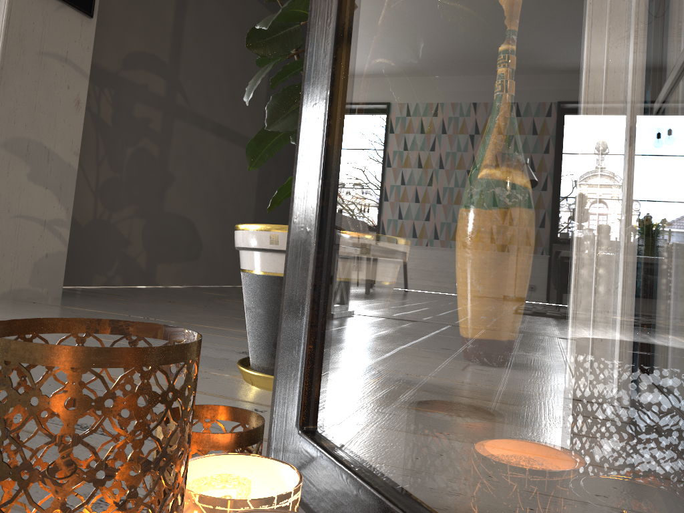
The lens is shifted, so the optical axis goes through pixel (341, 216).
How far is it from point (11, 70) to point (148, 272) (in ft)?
5.61

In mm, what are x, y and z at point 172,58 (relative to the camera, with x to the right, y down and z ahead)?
(-1072, -994, 3727)

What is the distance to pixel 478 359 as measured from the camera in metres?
0.35

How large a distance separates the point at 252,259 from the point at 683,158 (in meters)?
0.90

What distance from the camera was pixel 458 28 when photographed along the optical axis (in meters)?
0.41

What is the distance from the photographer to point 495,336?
342 mm

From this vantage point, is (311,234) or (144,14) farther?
(144,14)

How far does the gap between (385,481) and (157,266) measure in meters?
3.48

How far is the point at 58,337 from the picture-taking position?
1437 millimetres

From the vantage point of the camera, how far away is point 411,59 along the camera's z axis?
47cm

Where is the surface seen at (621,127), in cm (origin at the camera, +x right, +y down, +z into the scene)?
(13, -4, 28)

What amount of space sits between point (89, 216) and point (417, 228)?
3.05 m

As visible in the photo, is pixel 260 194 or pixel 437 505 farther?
pixel 260 194

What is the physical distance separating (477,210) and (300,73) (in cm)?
534

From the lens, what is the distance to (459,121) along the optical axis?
0.40 m

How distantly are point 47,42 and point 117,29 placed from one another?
103 centimetres

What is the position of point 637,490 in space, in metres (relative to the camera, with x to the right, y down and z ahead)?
(0.13, 0.12, 0.25)

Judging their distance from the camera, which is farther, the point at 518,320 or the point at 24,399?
the point at 518,320

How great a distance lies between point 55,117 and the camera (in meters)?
2.36

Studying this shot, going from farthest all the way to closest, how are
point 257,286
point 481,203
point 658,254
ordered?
point 257,286 → point 481,203 → point 658,254

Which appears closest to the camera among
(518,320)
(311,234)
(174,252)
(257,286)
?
(518,320)

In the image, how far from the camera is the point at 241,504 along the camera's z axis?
33cm

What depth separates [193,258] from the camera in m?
4.06
